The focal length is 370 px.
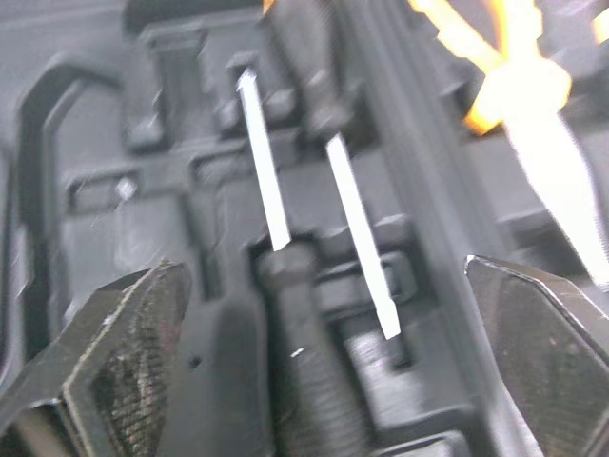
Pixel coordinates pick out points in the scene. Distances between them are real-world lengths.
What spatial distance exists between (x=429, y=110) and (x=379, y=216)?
45 mm

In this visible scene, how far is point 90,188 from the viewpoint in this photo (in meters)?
0.15

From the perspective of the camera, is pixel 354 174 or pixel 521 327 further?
pixel 354 174

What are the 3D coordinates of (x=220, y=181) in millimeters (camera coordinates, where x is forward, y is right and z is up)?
(150, -34, 19)

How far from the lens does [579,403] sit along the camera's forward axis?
5.9 centimetres

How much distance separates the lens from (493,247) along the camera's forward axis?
0.12 metres

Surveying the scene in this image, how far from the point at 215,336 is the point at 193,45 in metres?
0.13

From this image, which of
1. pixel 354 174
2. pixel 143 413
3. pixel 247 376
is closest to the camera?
pixel 143 413

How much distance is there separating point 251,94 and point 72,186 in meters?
0.08

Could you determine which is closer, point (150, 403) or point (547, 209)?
point (150, 403)

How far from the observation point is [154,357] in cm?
7.2

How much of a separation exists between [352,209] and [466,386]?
0.07 meters

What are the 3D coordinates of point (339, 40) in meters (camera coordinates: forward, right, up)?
(0.156, 0.014, 0.079)

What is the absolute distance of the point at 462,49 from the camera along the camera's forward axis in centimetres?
14.8

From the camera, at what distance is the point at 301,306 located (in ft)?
0.40

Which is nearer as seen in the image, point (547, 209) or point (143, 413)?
point (143, 413)

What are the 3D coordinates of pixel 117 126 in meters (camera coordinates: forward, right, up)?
(0.155, -0.078, 0.043)

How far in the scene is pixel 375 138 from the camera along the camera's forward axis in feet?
0.47

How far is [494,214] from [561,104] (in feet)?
0.21

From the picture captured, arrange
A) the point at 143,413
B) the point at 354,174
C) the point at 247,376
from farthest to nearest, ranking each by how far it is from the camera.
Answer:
the point at 354,174 > the point at 247,376 > the point at 143,413

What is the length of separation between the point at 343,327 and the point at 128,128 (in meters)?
0.11

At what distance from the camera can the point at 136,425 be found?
0.207ft

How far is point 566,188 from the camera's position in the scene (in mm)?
134
